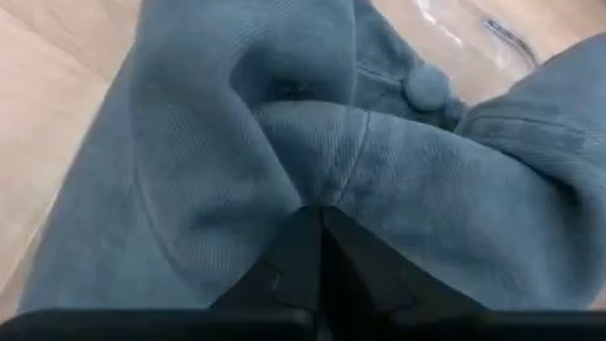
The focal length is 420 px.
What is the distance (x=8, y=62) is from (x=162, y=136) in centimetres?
7.9

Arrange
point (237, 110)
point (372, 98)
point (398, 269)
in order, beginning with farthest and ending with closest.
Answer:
point (372, 98)
point (237, 110)
point (398, 269)

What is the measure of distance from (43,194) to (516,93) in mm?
146

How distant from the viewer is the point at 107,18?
0.454 ft

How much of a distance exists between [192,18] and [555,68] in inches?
3.91

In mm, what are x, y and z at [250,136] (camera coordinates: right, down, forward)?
(-12, -8, 94)

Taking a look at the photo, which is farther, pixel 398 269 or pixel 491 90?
pixel 491 90

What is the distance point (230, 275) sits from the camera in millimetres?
94

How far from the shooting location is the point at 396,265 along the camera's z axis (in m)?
0.073

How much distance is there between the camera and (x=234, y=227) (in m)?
0.095

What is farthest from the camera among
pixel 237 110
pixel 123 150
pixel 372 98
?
pixel 372 98

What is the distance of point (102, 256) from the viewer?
4.44 inches

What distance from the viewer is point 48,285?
0.119 meters

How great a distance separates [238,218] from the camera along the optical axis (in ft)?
0.309

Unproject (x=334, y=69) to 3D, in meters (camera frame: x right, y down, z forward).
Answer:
(0.008, -0.026, 0.106)

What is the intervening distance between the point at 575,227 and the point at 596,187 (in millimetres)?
11

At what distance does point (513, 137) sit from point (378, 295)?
0.068 metres

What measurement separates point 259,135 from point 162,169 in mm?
24

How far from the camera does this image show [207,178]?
94 mm

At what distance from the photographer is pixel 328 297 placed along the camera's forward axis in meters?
0.090

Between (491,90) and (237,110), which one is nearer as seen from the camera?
(237,110)

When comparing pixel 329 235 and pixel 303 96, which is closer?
pixel 329 235

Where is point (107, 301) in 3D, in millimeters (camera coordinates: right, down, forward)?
(-52, 35, 110)
